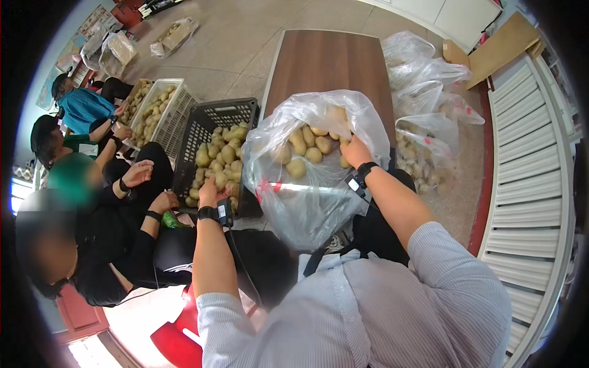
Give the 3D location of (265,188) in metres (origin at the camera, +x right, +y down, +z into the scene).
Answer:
(-0.118, 0.004, 0.622)

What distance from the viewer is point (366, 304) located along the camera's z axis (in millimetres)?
229

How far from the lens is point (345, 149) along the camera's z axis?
0.571 meters

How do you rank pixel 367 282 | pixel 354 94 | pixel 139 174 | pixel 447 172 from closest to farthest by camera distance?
pixel 367 282, pixel 354 94, pixel 139 174, pixel 447 172

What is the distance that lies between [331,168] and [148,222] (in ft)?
2.283

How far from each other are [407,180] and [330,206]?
267mm

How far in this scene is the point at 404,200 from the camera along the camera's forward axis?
0.364 metres

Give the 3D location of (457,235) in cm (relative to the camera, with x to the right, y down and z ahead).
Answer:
(100.2, 30.7, 86.7)

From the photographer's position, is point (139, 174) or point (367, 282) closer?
point (367, 282)

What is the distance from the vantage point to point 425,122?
2.223ft

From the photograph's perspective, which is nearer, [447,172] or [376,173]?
[376,173]

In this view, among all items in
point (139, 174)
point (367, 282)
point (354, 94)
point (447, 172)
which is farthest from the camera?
point (447, 172)

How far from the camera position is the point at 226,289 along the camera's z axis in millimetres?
327

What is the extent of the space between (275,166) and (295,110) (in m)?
0.215

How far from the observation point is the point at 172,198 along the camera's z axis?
0.641 metres

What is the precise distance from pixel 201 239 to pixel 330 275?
29.8 centimetres

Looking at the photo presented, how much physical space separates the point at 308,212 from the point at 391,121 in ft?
1.650

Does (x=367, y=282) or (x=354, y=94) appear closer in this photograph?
(x=367, y=282)

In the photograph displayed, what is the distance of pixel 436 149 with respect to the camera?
0.654 meters

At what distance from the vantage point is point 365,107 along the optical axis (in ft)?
1.501

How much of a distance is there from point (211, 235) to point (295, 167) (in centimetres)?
36.4

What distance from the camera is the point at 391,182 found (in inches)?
16.03

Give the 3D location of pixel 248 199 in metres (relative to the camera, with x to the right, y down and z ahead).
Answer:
(-0.268, 0.065, 0.944)
